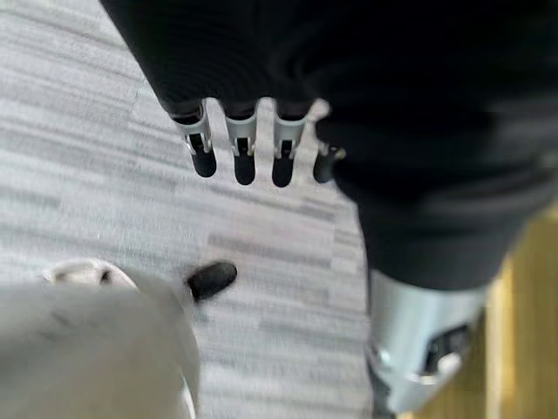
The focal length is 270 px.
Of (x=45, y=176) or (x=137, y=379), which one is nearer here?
(x=137, y=379)

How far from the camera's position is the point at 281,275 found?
64.3cm

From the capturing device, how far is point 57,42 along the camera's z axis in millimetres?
582

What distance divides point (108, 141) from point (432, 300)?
0.686m

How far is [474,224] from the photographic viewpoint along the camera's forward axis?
0.204 feet

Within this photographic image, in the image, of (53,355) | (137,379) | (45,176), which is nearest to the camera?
(53,355)

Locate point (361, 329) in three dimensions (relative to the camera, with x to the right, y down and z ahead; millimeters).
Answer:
(192, 256, 678)

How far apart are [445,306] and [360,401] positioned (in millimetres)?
714

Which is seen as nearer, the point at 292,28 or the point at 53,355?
the point at 292,28

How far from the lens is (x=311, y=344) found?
640mm

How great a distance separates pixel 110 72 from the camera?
60.2cm

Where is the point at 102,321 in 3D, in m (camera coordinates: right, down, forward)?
(-0.097, 0.051, 0.146)

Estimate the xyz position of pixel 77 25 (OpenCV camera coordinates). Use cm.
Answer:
(-46.4, -45.2, 59.8)

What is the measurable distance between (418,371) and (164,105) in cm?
12.3

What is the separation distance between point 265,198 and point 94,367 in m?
0.555

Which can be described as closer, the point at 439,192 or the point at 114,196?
the point at 439,192

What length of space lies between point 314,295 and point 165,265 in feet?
1.135

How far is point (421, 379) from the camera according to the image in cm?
9.4

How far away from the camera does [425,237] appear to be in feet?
0.215

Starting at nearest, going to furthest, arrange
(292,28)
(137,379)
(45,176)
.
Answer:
(292,28) → (137,379) → (45,176)

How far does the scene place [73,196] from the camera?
55.0 cm

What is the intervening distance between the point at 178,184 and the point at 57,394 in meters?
0.555

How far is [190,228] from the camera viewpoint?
1.976ft
